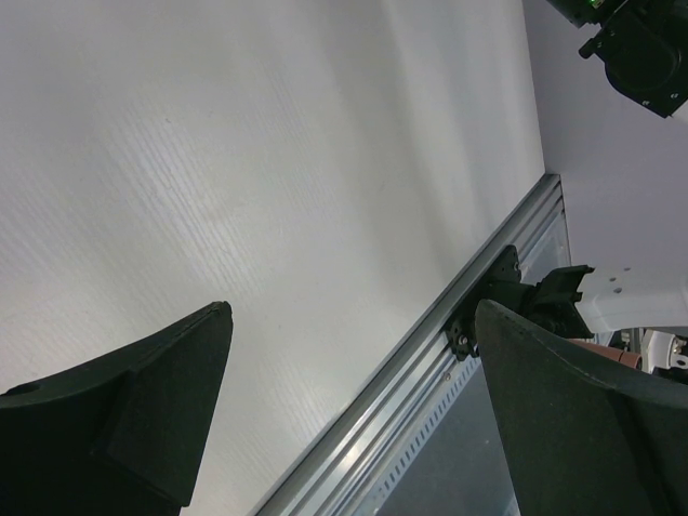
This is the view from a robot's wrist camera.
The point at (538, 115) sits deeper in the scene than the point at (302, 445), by 31.0 centimetres.
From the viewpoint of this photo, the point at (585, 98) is 65.8 centimetres away.
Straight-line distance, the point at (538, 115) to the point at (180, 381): 76.4 centimetres.
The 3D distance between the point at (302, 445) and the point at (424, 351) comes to 19.9 centimetres.
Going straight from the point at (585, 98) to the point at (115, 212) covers 69.4 centimetres.
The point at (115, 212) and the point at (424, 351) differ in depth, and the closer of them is the point at (115, 212).
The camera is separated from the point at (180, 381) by 10.8 centimetres.
